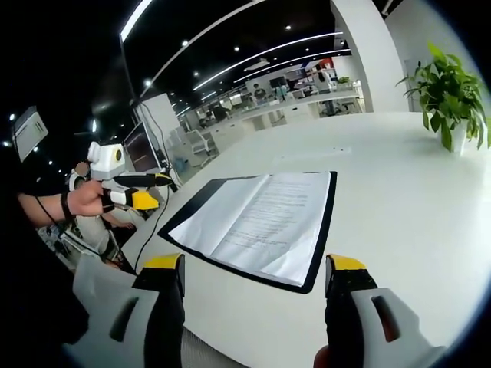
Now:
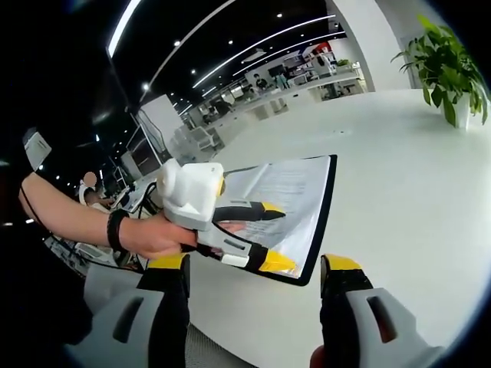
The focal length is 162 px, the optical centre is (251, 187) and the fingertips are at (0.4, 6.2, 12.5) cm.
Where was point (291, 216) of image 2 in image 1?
[294, 227]
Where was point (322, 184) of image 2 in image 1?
[323, 198]
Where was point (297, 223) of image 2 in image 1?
[300, 234]
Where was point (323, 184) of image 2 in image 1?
[324, 198]
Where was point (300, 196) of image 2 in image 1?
[302, 208]
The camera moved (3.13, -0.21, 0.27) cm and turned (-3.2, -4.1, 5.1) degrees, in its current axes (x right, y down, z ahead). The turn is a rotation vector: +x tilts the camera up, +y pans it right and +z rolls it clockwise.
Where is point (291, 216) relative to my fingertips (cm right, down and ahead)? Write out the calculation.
Match in image 1: (294, 227)
Lens distortion: small
Corrected for the turn = (294, 227) rotated by (3.2, 4.1, -5.1) degrees = (309, 214)
Disparity in x = 309 - 291 = 18 px
Pixels from centre = 309 - 251 = 58 px
Depth = (focal length * move right - pixels from centre * move ahead) / disparity = (162 * 3.13 - 58 * 0.27) / 18 = (507.06 - 15.66) / 18 = 491.4 / 18 = 27.3 cm
Right of the camera: about 7.0 cm
Down from the camera: about 5.1 cm
Offset = (right, down, depth) - fingertips = (7.0, 5.1, 27.3) - (0.4, 6.2, 12.5) = (6.6, -1.1, 14.8) cm
Would closing now pinch that exact spot? no
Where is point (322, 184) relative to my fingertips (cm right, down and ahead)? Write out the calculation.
Match in image 1: (323, 198)
Lens distortion: small
Corrected for the turn = (323, 198) rotated by (3.2, 4.1, -5.1) degrees = (338, 182)
Disparity in x = 338 - 322 = 16 px
Pixels from centre = 338 - 251 = 87 px
Depth = (focal length * move right - pixels from centre * move ahead) / disparity = (162 * 3.13 - 87 * 0.27) / 16 = (507.06 - 23.49) / 16 = 483.57 / 16 = 30.2 cm
Right of the camera: about 14.1 cm
Down from the camera: about -0.6 cm
Offset = (right, down, depth) - fingertips = (14.1, -0.6, 30.2) - (0.4, 6.2, 12.5) = (13.7, -6.8, 17.7) cm
Would closing now pinch that exact spot? no
